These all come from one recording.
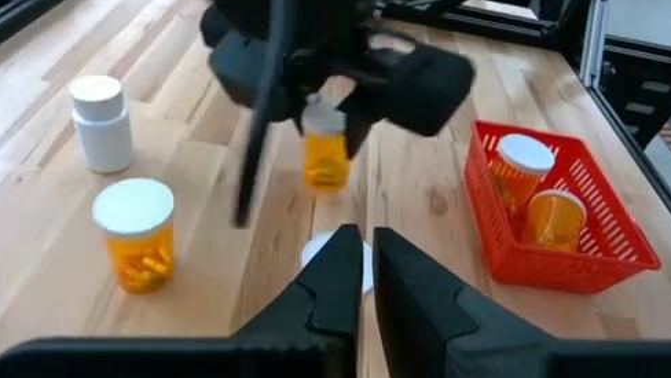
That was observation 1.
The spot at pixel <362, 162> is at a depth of 42.8 centimeters.
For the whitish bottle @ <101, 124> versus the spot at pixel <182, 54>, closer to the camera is the whitish bottle @ <101, 124>.
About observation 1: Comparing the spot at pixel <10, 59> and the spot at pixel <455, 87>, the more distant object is the spot at pixel <10, 59>.
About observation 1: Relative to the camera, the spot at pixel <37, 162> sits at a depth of 35.7 centimeters.
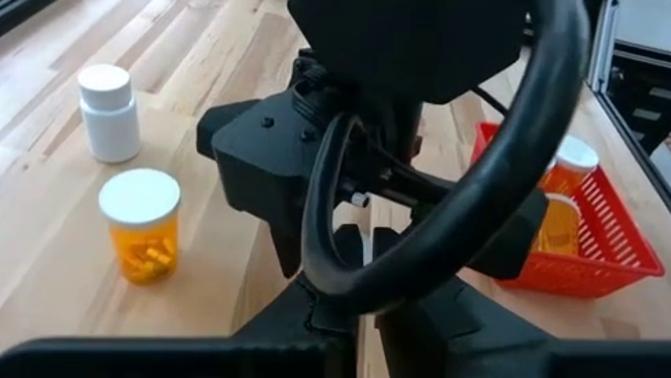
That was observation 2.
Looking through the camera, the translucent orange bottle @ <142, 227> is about 25.0 centimeters away.
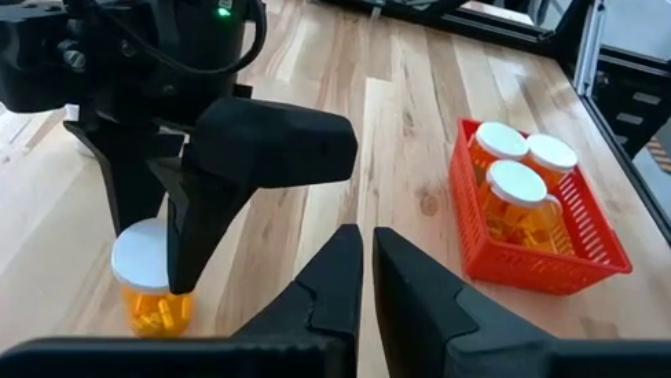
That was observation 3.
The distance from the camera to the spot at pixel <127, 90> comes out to 18.4 centimeters.
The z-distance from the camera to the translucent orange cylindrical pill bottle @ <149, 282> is 22.0 centimeters.
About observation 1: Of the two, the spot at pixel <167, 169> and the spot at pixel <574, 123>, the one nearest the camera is the spot at pixel <167, 169>.
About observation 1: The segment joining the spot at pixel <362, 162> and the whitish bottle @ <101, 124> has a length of 22.6 centimeters.
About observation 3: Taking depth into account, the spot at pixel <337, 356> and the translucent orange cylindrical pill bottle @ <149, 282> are 20.6 centimeters apart.
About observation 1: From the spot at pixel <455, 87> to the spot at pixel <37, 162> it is 33.1 centimeters.
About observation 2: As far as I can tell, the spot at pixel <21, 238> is 29.8 centimeters from the camera.
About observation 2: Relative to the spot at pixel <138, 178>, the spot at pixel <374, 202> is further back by 11.9 centimeters.
